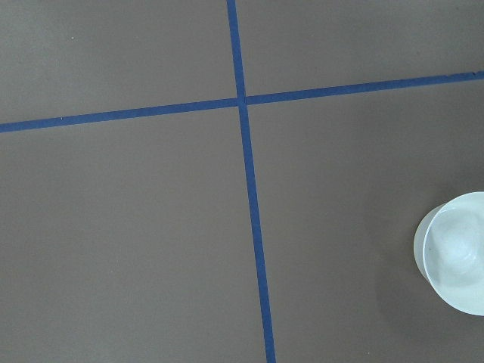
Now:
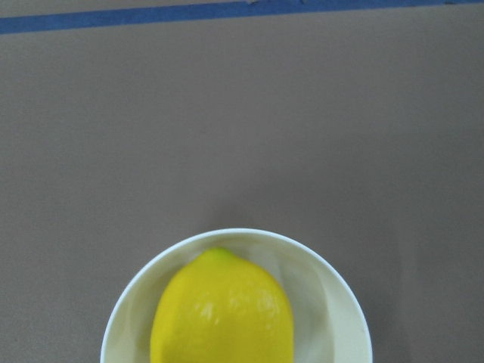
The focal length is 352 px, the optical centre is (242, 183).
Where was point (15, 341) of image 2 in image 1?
[340, 255]
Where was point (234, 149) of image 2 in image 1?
[447, 153]
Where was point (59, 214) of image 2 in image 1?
[359, 189]
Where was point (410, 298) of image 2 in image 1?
out of view
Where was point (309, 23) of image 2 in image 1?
[482, 86]
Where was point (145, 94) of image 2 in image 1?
[399, 126]
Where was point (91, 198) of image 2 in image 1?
[375, 180]
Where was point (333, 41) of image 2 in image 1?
out of view
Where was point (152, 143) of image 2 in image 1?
[404, 151]
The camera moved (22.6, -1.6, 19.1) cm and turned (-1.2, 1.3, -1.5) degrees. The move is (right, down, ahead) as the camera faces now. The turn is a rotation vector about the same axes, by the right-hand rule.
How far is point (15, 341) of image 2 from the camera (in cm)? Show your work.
In image 1: (340, 255)
Lens distortion: small
Corrected for the turn = (340, 255) rotated by (1.2, -1.3, 1.5) degrees = (329, 249)
Parallax in x = 329 - 15 = 314 px
Pixels from centre = 329 - 242 = 87 px
Depth = (focal length * move right - pixels from centre * move ahead) / parallax = (352 * 22.6 - 87 * 19.1) / 314 = (7955.2 - 1661.7) / 314 = 6293.5 / 314 = 20.0 cm
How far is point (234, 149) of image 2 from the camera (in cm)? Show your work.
In image 1: (447, 153)
Lens distortion: small
Corrected for the turn = (447, 153) rotated by (1.2, -1.3, 1.5) degrees = (438, 151)
Parallax in x = 438 - 234 = 204 px
Pixels from centre = 438 - 242 = 196 px
Depth = (focal length * move right - pixels from centre * move ahead) / parallax = (352 * 22.6 - 196 * 19.1) / 204 = (7955.2 - 3743.6) / 204 = 4211.6 / 204 = 20.6 cm
